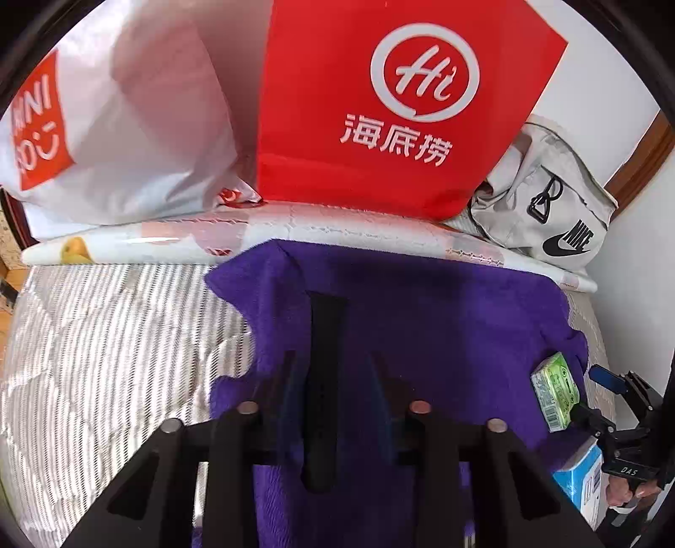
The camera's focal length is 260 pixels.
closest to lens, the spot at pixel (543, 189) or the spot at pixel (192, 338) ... The spot at pixel (192, 338)
